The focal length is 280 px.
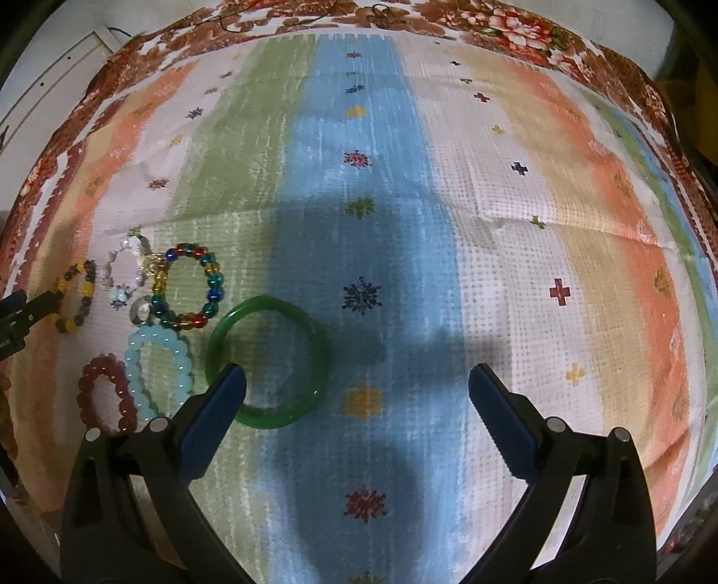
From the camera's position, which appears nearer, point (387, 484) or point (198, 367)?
point (387, 484)

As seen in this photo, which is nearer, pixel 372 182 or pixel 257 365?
pixel 257 365

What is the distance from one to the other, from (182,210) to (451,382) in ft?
0.754

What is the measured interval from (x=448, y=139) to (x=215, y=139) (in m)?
0.219

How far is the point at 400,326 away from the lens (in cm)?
15.3

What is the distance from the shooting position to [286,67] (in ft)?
0.875

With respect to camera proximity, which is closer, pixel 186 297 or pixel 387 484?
pixel 387 484

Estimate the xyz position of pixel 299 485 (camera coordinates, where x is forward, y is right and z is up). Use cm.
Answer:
(12.0, -3.2, -10.5)

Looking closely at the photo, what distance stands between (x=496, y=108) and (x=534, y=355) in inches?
10.57

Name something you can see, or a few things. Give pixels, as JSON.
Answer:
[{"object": "red bracelet", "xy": [90, 377]}, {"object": "green bangle", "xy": [269, 303]}]

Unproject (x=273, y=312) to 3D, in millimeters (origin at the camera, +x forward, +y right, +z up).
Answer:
(156, -50, -13)

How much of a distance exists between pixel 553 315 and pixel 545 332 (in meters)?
0.015

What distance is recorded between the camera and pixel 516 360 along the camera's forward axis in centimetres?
14.4

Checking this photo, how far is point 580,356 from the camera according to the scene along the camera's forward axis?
142 millimetres

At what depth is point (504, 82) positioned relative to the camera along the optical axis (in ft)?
0.877

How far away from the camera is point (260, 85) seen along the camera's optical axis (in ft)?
0.821

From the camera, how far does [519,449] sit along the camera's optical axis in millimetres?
64

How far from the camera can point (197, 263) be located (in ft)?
0.546
